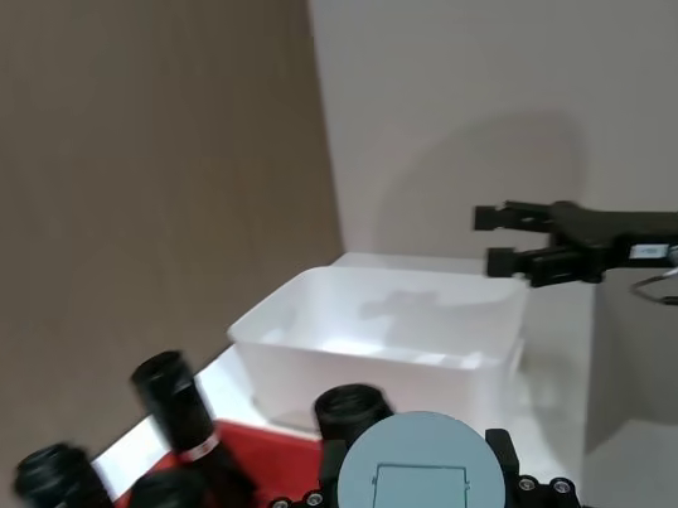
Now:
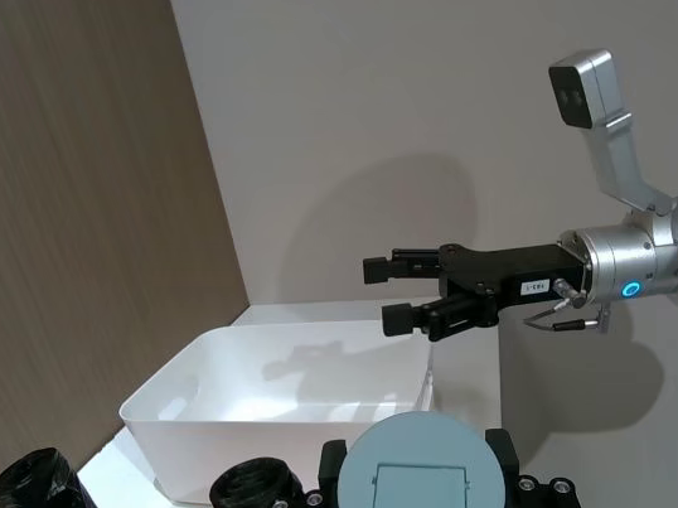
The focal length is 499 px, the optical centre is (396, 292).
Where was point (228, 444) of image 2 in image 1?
[323, 371]
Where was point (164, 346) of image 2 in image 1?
[267, 278]
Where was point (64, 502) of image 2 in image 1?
[186, 399]
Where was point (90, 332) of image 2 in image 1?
[206, 256]
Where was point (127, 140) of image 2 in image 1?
[252, 78]
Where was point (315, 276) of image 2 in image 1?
[412, 228]
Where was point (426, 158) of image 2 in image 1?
[541, 115]
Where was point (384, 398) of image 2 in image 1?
[470, 355]
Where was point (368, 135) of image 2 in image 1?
[483, 87]
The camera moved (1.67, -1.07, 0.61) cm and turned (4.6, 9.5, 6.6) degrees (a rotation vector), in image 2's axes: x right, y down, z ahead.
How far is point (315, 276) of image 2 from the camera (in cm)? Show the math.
In image 1: (412, 228)
Lens distortion: small
Without the rotation = (412, 228) rotated by (-4.6, -9.5, -6.6) degrees = (324, 271)
Disparity in x = 324 - 315 = 9 px, too small to triangulate
Depth ≈ 94.3 cm
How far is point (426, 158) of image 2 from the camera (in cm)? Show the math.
In image 1: (541, 115)
Lens distortion: small
Without the rotation = (541, 115) rotated by (-4.6, -9.5, -6.6) degrees = (435, 154)
Disparity in x = 435 - 426 = 9 px, too small to triangulate
Depth ≈ 82.9 cm
